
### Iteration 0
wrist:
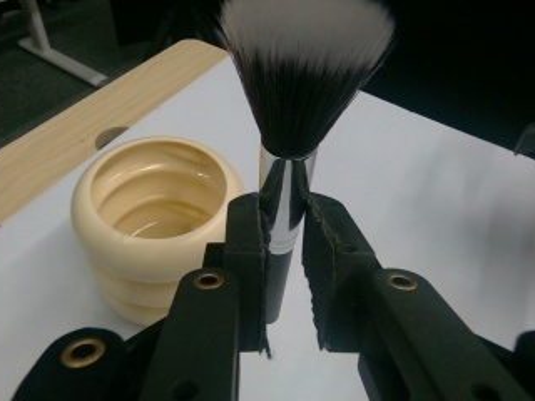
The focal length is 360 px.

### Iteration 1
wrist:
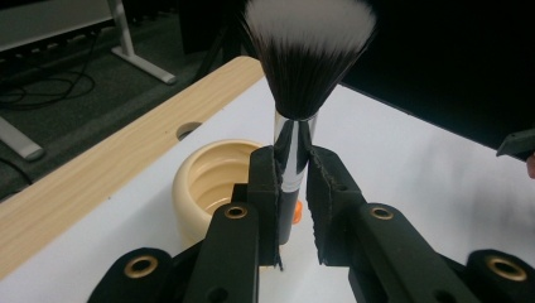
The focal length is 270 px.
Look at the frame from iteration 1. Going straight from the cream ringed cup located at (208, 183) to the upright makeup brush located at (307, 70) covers 8.4 in.
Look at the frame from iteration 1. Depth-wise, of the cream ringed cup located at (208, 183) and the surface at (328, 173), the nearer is the surface at (328, 173).
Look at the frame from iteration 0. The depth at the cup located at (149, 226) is 11.3 in.
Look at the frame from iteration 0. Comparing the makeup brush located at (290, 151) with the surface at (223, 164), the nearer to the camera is the makeup brush located at (290, 151).
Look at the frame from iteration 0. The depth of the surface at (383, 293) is 2.6 in.
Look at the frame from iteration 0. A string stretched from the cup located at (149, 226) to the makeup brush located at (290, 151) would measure 9.0 in.
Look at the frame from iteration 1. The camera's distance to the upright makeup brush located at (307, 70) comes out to 3.0 in.
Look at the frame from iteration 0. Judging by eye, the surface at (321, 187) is 14.6 in from the camera.
